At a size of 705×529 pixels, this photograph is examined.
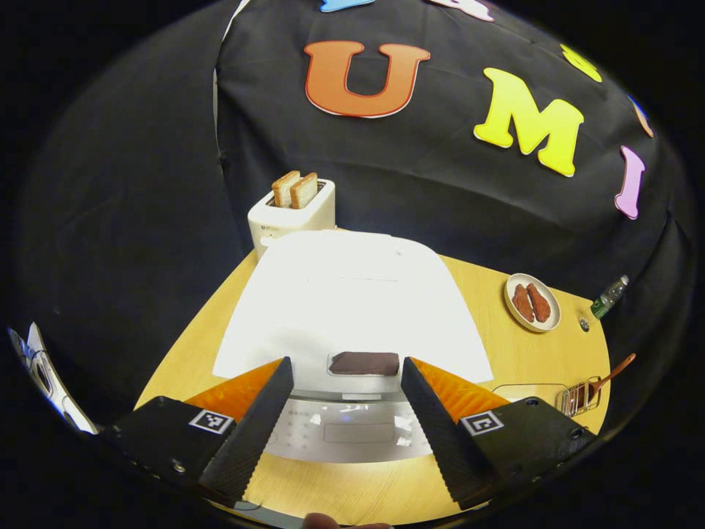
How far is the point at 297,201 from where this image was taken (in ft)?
1.28

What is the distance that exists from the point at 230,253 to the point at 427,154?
70.6cm

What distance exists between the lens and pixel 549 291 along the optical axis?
1.463 feet

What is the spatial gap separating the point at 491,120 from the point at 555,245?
0.49 metres

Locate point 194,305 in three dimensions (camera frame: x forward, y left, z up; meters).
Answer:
(0.656, 0.540, -0.155)

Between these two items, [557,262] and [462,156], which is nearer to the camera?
[462,156]

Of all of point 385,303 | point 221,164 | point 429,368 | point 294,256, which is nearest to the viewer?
point 429,368

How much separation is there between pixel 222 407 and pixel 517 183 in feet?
2.31

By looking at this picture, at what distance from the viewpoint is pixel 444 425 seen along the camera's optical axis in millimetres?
71

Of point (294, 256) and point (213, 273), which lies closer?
point (294, 256)

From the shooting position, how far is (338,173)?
56.0cm

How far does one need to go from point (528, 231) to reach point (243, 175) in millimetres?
872

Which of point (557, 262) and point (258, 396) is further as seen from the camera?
point (557, 262)

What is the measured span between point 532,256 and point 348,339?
72.2 cm

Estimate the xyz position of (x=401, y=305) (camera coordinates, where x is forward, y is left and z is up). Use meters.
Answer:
(0.213, -0.046, -0.043)

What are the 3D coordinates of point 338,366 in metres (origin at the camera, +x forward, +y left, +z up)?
(0.153, 0.011, -0.083)

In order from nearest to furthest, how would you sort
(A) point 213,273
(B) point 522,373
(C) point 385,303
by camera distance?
(C) point 385,303 < (B) point 522,373 < (A) point 213,273

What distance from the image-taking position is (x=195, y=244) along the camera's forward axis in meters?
0.59

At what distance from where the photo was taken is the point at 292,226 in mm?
349

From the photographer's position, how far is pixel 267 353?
160 millimetres

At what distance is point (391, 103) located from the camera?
41.6 centimetres

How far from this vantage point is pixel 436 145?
0.47 meters

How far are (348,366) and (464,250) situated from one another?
602mm
